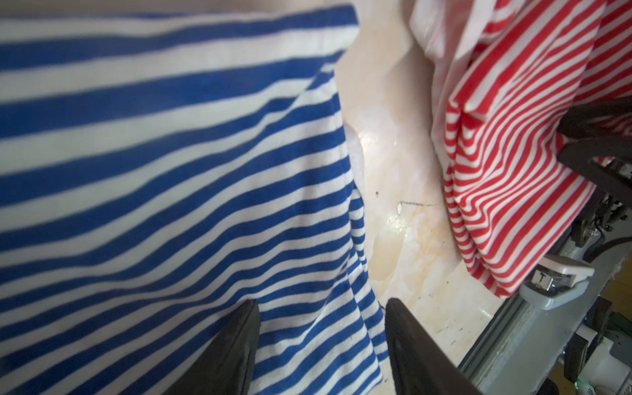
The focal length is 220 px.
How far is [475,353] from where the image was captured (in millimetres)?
256

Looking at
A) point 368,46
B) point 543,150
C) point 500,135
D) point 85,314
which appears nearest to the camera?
point 85,314

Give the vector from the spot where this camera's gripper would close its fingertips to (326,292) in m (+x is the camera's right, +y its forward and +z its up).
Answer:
(0.005, 0.004, 0.009)

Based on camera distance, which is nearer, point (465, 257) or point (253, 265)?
point (253, 265)

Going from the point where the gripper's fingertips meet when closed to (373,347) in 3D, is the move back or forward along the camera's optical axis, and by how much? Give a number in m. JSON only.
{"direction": "forward", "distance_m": 0.035}

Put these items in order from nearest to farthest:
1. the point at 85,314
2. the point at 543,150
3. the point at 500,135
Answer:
the point at 85,314 < the point at 500,135 < the point at 543,150

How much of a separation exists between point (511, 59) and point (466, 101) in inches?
1.02

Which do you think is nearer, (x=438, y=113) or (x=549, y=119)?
(x=438, y=113)

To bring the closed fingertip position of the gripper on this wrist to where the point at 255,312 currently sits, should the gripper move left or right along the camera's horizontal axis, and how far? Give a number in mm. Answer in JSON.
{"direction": "left", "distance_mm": 25}

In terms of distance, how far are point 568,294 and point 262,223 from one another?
367 mm

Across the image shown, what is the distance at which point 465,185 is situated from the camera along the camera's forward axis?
4.98 inches

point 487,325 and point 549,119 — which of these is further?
point 487,325

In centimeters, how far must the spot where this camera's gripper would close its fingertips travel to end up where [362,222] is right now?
4.5

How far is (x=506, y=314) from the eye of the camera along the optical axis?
27.1cm

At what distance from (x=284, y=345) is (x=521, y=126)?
169 millimetres

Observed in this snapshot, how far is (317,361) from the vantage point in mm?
105

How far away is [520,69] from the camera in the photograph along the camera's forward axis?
3.89 inches

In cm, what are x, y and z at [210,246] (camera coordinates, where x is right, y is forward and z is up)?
(-3.6, 7.4, -1.7)

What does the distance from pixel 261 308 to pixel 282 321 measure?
0.011m

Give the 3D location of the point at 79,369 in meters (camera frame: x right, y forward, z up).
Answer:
(-0.072, 0.066, -0.050)

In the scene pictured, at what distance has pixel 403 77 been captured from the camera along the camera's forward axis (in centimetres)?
10.6

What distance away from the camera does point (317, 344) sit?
0.339 ft

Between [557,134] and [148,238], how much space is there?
23.6 cm

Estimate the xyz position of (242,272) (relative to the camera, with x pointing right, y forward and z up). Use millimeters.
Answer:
(-28, 82, -28)

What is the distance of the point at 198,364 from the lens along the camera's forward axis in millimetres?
61

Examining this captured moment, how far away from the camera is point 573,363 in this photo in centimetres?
65.7
